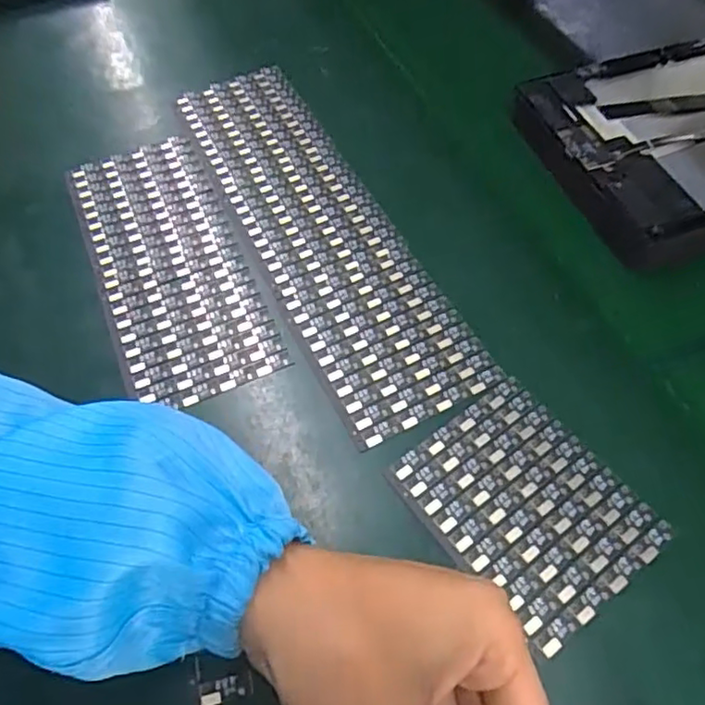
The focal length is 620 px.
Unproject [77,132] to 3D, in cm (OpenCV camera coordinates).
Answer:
(-19.3, -15.4, 42.1)

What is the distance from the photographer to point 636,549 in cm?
27.3

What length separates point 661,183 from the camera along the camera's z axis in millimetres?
359

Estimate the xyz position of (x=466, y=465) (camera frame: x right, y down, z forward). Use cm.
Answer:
(5.3, 5.2, 29.2)

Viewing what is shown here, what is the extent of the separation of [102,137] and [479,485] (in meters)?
0.34

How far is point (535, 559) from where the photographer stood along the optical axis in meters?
0.27

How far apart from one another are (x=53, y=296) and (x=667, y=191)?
35.4 centimetres

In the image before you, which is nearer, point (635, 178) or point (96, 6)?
point (635, 178)

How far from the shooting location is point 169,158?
15.53 inches

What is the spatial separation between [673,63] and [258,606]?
0.45m

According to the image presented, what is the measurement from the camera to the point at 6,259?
0.35m

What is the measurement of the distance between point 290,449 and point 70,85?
0.34 m

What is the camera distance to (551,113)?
1.285ft

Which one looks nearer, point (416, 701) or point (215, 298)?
point (416, 701)

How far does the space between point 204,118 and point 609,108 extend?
269 millimetres

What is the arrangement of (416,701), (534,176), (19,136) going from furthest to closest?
(19,136), (534,176), (416,701)

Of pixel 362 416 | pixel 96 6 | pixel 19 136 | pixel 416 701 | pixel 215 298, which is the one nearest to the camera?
pixel 416 701

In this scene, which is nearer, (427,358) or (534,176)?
(427,358)

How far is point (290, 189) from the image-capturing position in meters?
0.38

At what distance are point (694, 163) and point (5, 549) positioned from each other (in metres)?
0.41

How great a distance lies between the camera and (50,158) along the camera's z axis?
40.1 cm

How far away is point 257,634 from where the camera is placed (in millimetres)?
191

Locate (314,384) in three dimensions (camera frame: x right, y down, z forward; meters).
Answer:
(-0.020, 0.016, 0.316)
